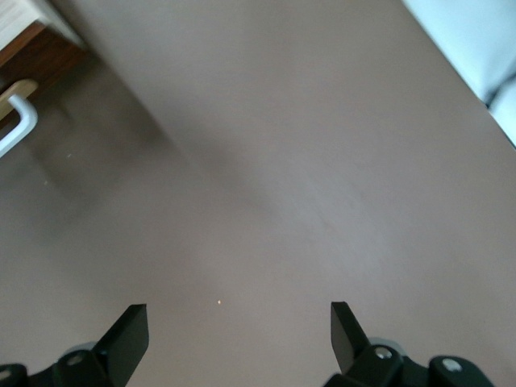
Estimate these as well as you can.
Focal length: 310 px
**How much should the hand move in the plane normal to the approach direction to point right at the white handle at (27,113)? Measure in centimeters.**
Shift 22.8 centimeters to the left and 12.5 centimeters up.

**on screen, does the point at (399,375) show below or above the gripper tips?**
In the picture, the point at (399,375) is below the gripper tips.

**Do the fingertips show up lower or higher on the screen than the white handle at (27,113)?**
In the picture, the fingertips appear lower than the white handle at (27,113).

